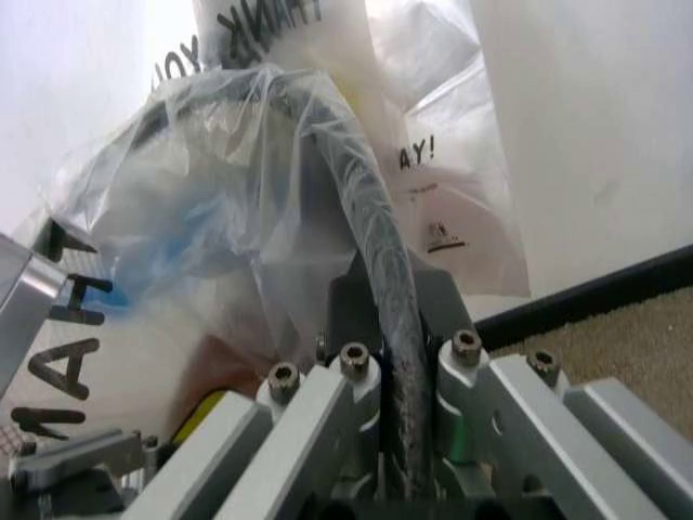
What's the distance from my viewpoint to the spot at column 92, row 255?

Roughly 176 millimeters.

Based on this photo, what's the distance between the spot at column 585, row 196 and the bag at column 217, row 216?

Looks like 460 millimeters.

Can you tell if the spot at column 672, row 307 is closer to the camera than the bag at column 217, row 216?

no

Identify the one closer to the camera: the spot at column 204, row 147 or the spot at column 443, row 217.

The nearer one is the spot at column 204, row 147.

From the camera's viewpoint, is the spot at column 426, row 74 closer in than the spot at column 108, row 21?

yes

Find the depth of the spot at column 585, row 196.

Roughly 438 millimeters.

